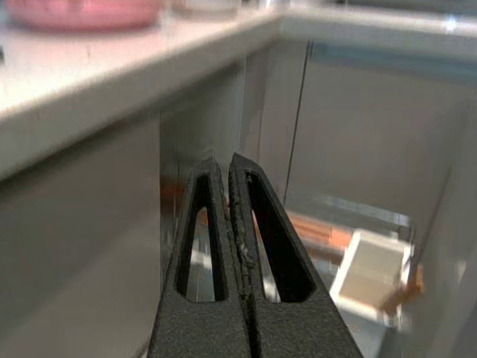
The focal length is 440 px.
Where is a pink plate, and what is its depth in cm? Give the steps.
Pixel: (43, 13)
Endpoints: (6, 7), (157, 15)
Span in the image = √((157 − 6)² + (15 − 7)²) = 151 px
True span ≈ 17.1 cm
Distance = focal length × true span / span in the image = 440 × 17.1 / 151 = 49.8 cm
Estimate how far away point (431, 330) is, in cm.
46.6
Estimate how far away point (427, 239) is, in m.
0.737
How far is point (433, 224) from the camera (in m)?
0.711
